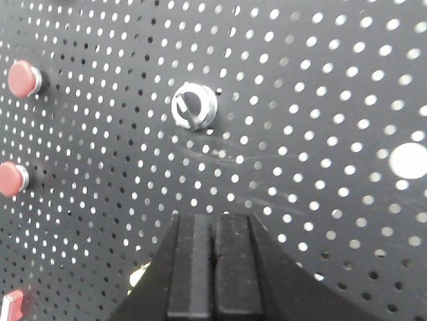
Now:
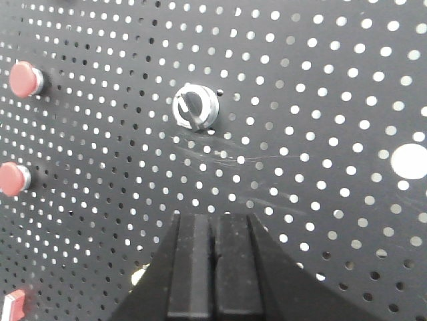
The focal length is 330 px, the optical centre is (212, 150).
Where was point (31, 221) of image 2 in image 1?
[29, 221]
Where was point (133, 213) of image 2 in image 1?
[132, 213]
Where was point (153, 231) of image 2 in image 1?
[151, 231]
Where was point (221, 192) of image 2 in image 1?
[219, 192]
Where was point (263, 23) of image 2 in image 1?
[262, 22]
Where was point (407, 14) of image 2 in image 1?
[406, 12]
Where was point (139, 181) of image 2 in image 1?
[137, 181]
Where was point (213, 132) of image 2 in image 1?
[212, 131]
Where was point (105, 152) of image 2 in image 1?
[103, 151]
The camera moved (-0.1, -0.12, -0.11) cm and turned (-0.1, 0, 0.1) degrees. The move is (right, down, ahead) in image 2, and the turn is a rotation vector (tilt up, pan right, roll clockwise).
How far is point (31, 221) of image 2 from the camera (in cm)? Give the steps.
Match in image 1: (29, 221)
Lens distortion: small
Without the rotation = (29, 221) rotated by (0.1, 0, -0.1) degrees = (29, 221)
Parallax in x = 29 − 31 = -2 px, too small to triangulate
Depth ≈ 40.8 cm
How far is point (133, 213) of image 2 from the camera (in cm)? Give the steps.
Match in image 1: (132, 213)
Lens distortion: small
Without the rotation = (132, 213) rotated by (0.1, 0, -0.1) degrees = (132, 213)
Parallax in x = 132 − 133 = -1 px, too small to triangulate
Depth ≈ 33.2 cm
